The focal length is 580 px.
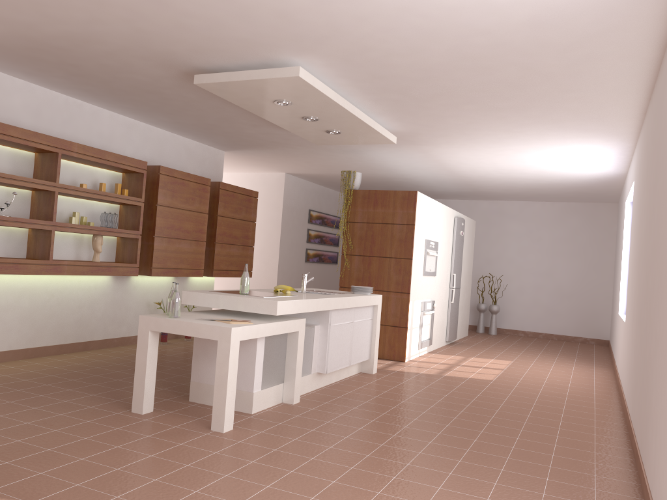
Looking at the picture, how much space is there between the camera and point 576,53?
11.7ft

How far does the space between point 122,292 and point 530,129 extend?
15.0ft

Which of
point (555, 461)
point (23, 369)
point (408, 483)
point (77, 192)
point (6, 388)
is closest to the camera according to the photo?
point (408, 483)

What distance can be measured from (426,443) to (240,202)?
480cm

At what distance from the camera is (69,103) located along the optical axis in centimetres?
556

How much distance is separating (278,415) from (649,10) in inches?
129

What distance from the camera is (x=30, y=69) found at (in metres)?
4.79

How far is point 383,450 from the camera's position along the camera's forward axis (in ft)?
11.3

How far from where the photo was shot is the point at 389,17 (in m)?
3.27

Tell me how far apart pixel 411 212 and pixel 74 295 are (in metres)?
3.73

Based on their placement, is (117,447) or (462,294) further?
(462,294)

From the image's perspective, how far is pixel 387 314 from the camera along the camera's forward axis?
6.80 metres

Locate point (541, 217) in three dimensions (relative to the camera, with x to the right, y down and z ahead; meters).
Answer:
(3.83, -0.60, 10.62)

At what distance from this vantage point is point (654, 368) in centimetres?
295

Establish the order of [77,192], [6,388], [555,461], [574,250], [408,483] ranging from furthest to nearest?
[574,250] > [77,192] > [6,388] > [555,461] > [408,483]

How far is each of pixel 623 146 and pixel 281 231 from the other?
17.3 ft

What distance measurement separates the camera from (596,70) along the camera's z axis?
385 cm

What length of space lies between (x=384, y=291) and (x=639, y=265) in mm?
3007

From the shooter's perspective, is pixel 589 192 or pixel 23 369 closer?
pixel 23 369

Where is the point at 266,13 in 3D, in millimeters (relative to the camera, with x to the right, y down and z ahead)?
(-389, -1367, 3335)

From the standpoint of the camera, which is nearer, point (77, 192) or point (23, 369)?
point (23, 369)

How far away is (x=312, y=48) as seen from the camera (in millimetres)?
3833

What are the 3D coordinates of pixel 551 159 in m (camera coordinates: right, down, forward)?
(2.58, -1.07, 6.84)
